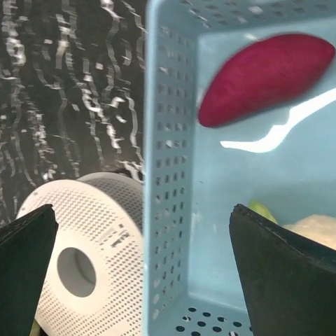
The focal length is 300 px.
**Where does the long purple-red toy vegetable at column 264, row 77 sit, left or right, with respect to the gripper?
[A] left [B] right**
B

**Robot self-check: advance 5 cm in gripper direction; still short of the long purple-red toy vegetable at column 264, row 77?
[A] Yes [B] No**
A

